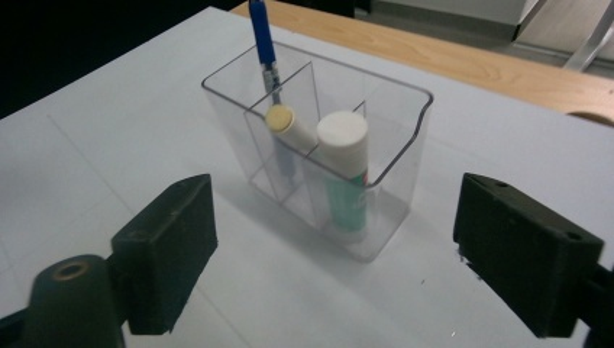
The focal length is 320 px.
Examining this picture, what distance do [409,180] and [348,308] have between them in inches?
3.41

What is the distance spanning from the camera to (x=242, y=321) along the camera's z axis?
19.8 cm

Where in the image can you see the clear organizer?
(394, 137)

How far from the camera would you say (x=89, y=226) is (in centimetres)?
26.8

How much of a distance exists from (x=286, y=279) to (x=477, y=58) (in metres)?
0.336

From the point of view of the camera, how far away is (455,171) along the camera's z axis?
0.246 metres

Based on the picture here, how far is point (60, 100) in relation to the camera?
16.14 inches

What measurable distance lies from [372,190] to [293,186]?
2.73 inches

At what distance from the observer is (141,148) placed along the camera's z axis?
32.4cm

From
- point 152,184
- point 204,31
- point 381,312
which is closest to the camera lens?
point 381,312

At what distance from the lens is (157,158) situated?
0.310m

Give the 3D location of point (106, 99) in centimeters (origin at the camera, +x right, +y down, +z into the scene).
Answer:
(-25.2, -9.5, 39.6)

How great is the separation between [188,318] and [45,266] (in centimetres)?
13.9

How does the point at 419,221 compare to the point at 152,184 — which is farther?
the point at 152,184

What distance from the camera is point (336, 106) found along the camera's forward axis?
214 mm

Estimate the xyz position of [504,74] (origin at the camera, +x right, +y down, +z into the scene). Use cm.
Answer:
(21.7, -10.9, 34.1)

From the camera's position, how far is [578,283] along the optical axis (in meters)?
0.065

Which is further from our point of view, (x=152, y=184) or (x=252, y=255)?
(x=152, y=184)
